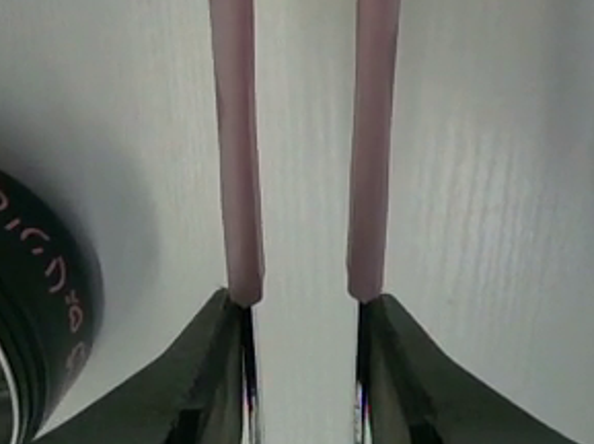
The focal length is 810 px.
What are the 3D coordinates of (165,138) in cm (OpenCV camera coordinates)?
(-4.6, -2.9, 28.3)

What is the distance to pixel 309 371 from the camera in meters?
0.31

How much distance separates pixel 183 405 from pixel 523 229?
0.20 metres

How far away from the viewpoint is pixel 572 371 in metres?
0.29

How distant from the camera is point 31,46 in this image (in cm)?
27.9

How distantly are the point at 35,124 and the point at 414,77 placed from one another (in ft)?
0.45

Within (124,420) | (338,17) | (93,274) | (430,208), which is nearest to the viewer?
(124,420)

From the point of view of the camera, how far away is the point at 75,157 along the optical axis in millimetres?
295

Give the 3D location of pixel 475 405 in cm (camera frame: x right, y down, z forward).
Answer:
(2.0, 2.0, 9.0)

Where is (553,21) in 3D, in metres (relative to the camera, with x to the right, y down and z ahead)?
(0.077, -0.060, 0.238)

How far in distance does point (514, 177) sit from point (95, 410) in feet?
0.65

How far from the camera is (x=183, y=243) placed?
0.30 m

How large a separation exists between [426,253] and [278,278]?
0.182 ft

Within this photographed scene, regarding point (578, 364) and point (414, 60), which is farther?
point (578, 364)

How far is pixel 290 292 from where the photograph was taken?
0.30m

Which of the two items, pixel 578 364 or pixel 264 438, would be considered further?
pixel 264 438

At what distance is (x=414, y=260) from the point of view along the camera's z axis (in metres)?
0.28

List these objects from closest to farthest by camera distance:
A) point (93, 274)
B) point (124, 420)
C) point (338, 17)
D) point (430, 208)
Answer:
point (124, 420), point (338, 17), point (430, 208), point (93, 274)

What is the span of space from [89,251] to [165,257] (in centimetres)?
3.1

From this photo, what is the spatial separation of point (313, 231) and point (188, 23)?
0.273ft

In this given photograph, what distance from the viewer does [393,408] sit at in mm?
96

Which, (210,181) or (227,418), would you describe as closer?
(227,418)

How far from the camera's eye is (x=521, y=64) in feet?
0.81
